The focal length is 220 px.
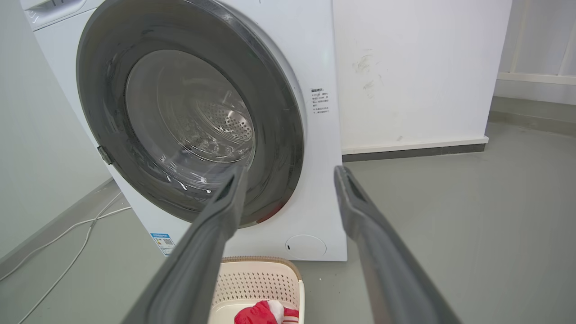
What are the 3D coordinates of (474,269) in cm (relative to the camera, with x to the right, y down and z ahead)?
(51.0, 29.4, 57.9)

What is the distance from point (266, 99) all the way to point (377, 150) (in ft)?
2.84

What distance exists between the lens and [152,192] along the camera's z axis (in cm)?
54.8

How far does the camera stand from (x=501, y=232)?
0.65 metres

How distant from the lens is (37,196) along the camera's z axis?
966 mm

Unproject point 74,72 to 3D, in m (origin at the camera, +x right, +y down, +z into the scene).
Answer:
(-0.457, -0.191, 0.460)

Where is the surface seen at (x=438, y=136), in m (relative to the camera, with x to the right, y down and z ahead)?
(0.705, -0.112, 1.008)

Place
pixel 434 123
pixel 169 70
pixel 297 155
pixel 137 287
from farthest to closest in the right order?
pixel 434 123 → pixel 137 287 → pixel 169 70 → pixel 297 155

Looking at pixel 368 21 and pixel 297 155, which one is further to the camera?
pixel 368 21

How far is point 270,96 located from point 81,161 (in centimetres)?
135.5

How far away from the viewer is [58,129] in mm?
1057

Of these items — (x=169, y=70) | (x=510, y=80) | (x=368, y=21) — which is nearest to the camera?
(x=169, y=70)

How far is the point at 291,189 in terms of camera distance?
422 millimetres

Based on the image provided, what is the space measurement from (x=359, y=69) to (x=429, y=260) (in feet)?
2.43

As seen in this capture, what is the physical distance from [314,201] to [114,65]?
500mm

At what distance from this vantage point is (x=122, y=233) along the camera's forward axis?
97.8 cm

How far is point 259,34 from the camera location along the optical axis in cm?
37.5

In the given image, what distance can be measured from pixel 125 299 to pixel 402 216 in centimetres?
96.1

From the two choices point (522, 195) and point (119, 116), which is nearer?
point (119, 116)

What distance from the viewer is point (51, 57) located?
1.468 feet

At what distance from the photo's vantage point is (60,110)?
3.508ft

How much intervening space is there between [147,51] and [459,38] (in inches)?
41.10
